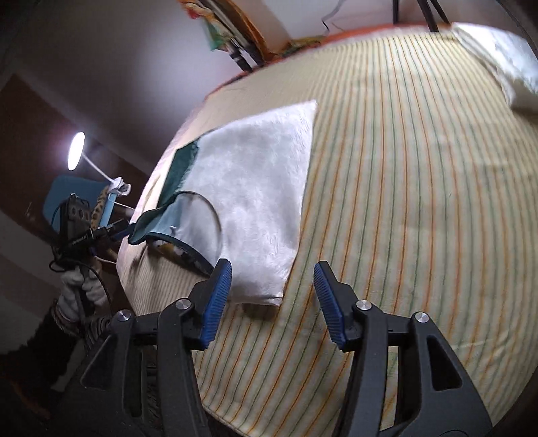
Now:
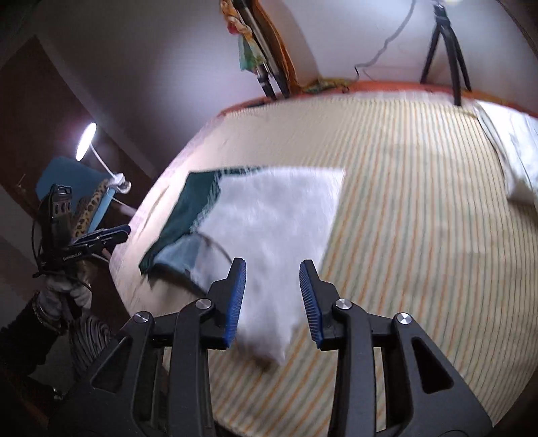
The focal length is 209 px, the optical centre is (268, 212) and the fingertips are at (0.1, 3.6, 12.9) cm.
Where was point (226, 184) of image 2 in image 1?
[203, 141]
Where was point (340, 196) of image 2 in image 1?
[313, 132]
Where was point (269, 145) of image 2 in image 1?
[246, 108]
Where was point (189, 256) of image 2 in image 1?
[175, 217]
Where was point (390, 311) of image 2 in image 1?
[389, 254]
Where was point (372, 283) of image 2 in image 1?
[360, 219]
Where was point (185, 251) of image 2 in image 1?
[171, 213]
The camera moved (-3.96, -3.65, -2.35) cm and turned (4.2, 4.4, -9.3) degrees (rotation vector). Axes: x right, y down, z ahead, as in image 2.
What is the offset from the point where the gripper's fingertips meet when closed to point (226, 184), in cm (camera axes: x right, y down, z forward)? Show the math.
Same point in image 1: (203, 141)
Lens distortion: too large to triangulate
Depth by eye ≈ 31.4 cm
Right of the camera ≈ -6.4 cm
Down from the camera ≈ -4.4 cm
From the fingertips = (right, down, depth) - fingertips = (-6.4, -4.4, 31.4) - (0.1, 3.6, 12.9) = (-6.5, -8.0, 18.5) cm
Would the fingertips close on that exact spot? no
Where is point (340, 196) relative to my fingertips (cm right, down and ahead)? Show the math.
Same point in image 1: (313, 132)
Lens distortion: too large to triangulate
Depth by eye ≈ 22.1 cm
Right of the camera ≈ 7.9 cm
Down from the camera ≈ -1.8 cm
From the fingertips = (right, down, depth) - fingertips = (7.9, -1.8, 22.1) - (0.1, 3.6, 12.9) = (7.8, -5.4, 9.2) cm
Would the fingertips close on that exact spot? no
